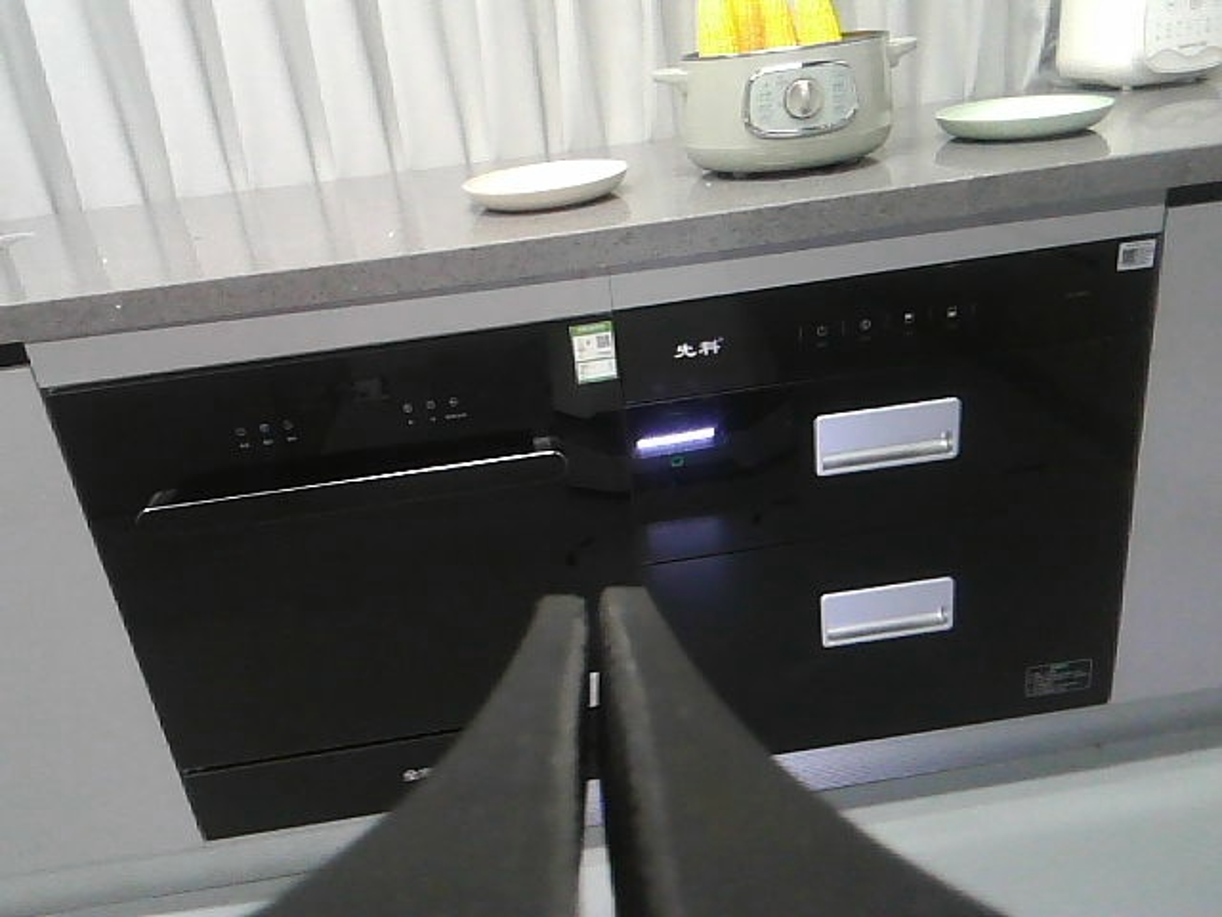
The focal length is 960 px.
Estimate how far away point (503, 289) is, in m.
0.97
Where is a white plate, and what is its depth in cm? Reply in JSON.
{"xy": [583, 176], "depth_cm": 114.7}
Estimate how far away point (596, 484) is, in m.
1.06
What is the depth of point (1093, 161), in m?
0.95
